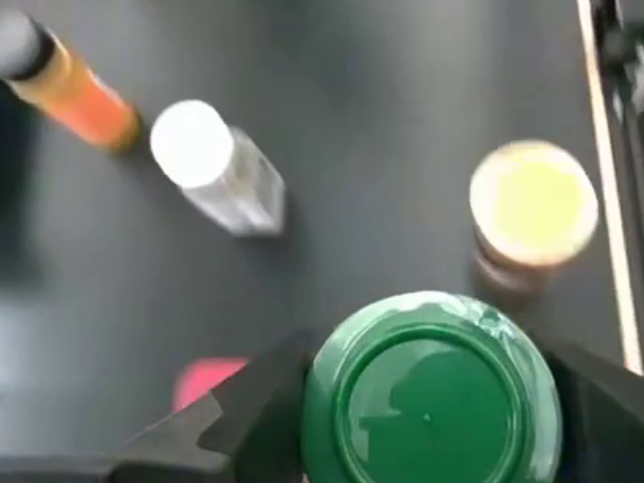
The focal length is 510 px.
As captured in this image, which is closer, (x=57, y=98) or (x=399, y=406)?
(x=399, y=406)

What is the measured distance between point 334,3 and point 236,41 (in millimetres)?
91

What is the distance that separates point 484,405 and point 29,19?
1.304ft

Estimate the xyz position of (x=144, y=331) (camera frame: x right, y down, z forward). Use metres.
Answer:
(-0.134, 0.069, 0.402)

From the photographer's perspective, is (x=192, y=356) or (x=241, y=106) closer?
(x=192, y=356)

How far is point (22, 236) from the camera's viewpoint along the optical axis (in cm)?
45.4

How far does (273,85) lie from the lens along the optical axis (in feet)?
1.433

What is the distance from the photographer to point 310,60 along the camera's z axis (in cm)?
43.5

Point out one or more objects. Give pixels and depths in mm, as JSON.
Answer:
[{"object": "green-lidded spice jar", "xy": [427, 414], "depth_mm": 83}]

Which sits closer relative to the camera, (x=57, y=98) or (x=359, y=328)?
(x=359, y=328)

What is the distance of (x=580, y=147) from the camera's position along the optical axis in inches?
14.12

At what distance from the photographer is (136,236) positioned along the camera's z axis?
427mm

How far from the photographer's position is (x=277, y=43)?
0.448 m

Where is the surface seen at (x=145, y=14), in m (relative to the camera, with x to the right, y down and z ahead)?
(-0.160, -0.207, 0.492)

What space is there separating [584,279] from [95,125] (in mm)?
388

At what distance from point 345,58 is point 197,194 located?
0.615 ft

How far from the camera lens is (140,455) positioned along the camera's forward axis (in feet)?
0.192

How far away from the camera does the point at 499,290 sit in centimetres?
32.5
